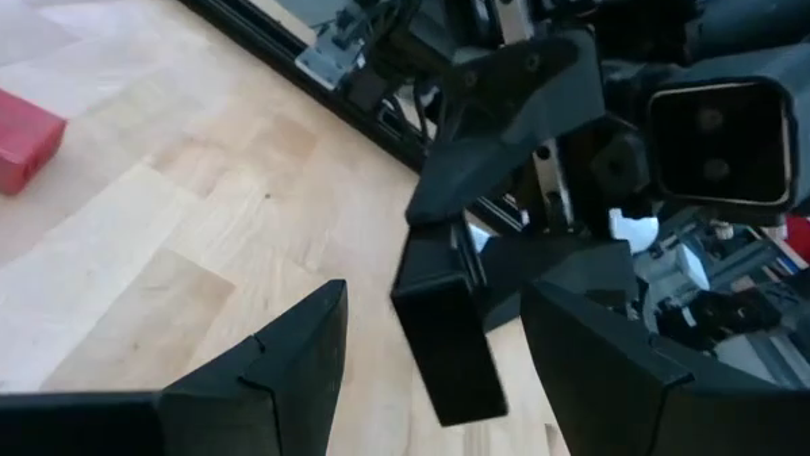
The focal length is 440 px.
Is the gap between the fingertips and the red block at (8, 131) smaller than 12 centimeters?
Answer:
no
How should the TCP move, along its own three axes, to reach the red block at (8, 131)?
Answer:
left: 20.1 centimeters; up: 2.2 centimeters; forward: 11.9 centimeters
